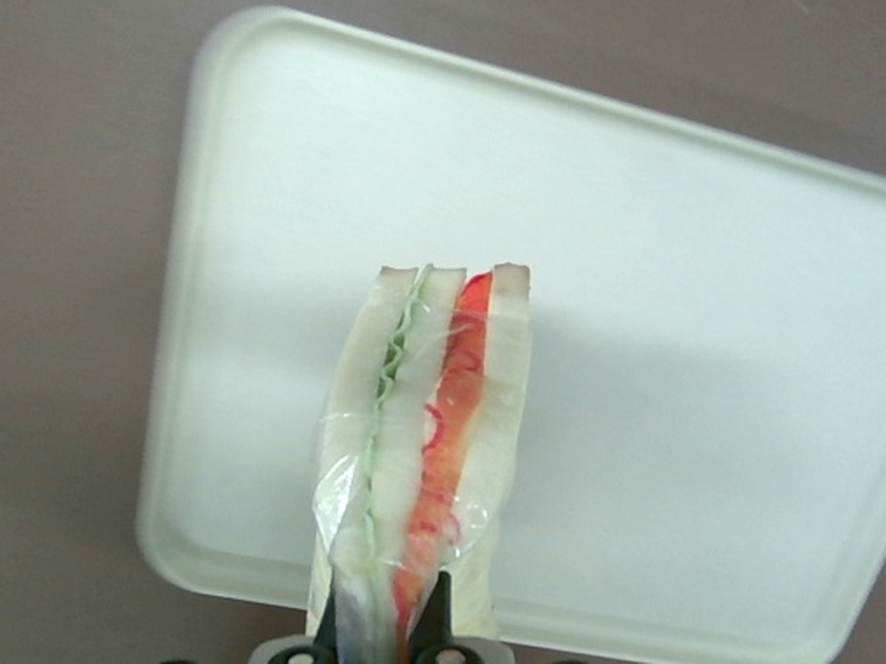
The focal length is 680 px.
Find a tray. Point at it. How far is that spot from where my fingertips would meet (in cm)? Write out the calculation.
Where the fingertips would meet: pixel (396, 607), depth ≈ 16.3 cm
Tray: pixel (722, 345), depth ≈ 32.7 cm
Forward = object depth − fingertip depth = 32.7 − 16.3 = 16.4 cm
Right of the fingertips ≈ 14.5 cm
Down from the fingertips ≈ -7.4 cm
Total distance = √(forward² + right² + down²) = √(16.4² + 14.5² + (-7.4)²) = 23.1 cm
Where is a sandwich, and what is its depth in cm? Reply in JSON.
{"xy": [427, 435], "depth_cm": 15.3}
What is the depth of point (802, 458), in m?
0.349
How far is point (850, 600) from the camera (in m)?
0.377
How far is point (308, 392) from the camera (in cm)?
31.8
